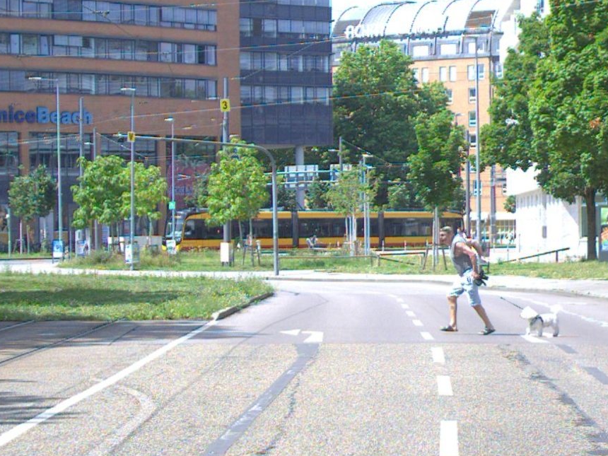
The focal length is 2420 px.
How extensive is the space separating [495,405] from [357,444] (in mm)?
4051

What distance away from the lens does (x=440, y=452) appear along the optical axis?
17064mm

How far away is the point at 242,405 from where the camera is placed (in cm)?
2152

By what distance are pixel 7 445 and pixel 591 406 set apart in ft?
20.1

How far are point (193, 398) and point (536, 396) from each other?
3304mm

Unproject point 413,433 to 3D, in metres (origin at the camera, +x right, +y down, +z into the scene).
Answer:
(0.84, 1.58, 18.68)

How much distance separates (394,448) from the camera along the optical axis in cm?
1734

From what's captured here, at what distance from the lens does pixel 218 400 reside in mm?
22419

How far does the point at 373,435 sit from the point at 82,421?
2788 mm

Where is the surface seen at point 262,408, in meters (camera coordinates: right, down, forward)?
(-0.36, 1.58, 21.30)

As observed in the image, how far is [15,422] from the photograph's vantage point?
19.9m

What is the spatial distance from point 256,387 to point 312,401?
2.31 meters

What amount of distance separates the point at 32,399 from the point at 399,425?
14.8 feet

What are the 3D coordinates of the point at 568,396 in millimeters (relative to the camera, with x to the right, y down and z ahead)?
(2516, 1602, 23044)

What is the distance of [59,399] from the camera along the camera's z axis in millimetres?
22647

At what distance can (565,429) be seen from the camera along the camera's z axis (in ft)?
62.8

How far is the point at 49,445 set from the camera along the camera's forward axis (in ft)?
58.0

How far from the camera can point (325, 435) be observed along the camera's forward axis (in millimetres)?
18351
